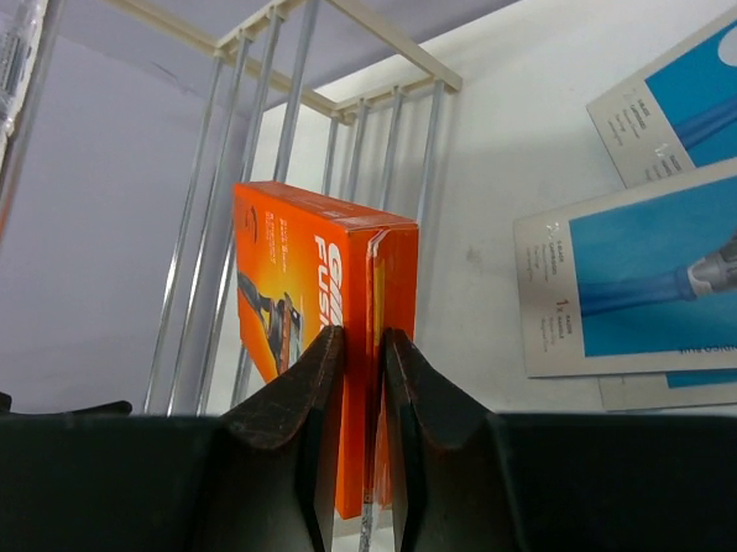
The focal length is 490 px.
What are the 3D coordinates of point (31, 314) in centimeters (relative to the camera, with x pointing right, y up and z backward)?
(-46.4, -5.3, -66.2)

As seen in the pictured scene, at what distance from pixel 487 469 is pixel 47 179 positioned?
797 mm

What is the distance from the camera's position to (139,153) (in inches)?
29.49

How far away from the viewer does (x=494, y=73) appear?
0.47m

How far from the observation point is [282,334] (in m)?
0.20

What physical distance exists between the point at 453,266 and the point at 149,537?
17.61 inches

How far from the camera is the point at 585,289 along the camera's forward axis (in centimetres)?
30.4

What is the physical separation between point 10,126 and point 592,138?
39.6cm

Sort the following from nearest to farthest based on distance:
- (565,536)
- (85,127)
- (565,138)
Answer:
(565,536) < (565,138) < (85,127)

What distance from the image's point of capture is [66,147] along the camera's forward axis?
68.2 cm

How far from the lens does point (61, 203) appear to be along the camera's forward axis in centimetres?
68.0

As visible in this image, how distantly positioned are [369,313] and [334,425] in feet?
0.12

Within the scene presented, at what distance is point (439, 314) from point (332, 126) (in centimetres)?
32.1

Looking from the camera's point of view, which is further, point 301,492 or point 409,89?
point 409,89

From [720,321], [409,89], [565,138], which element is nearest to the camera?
[720,321]

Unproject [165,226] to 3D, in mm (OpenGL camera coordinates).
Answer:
(-328, 80, -779)

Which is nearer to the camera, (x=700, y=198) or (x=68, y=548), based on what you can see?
(x=68, y=548)

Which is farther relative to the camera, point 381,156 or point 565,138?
point 381,156

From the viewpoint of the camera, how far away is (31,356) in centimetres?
66.4

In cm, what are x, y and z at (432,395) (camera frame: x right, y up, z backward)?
(1.1, -2.2, -8.8)

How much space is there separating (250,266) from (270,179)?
1.779ft

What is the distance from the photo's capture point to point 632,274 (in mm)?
286

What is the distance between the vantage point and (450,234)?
0.48 meters
